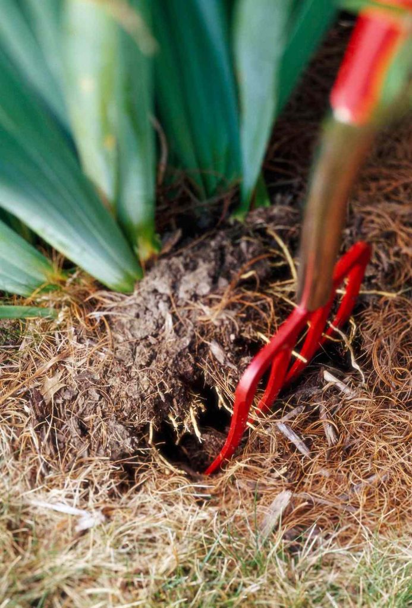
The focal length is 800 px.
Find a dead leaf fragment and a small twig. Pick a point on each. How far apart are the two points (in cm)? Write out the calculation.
Dead leaf fragment: pixel (274, 513), depth ≈ 39.5 cm
Small twig: pixel (327, 426), depth ≈ 41.7 cm
Gap in the image plane ≈ 4.9 cm
Depth gap = 41.7 - 39.5 = 2.2 cm
Straight-line distance = √(gap in the image plane² + depth gap²) = √(4.9² + 2.2²) = 5.4 cm
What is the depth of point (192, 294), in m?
0.410
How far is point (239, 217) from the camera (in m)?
0.433
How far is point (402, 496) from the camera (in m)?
0.403
